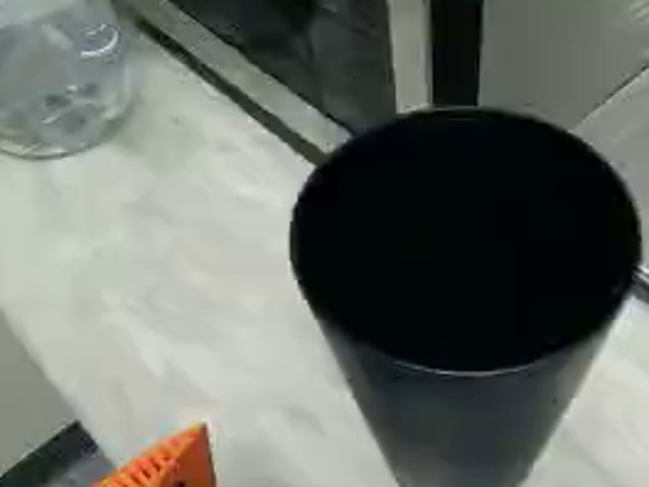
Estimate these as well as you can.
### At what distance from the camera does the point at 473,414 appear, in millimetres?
137 mm.

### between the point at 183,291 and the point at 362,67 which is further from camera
The point at 183,291.

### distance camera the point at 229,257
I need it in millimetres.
375 mm.

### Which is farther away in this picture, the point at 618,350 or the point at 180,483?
The point at 618,350.

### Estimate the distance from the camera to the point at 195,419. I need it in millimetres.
312 mm.

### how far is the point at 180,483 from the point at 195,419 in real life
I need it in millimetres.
151 mm.

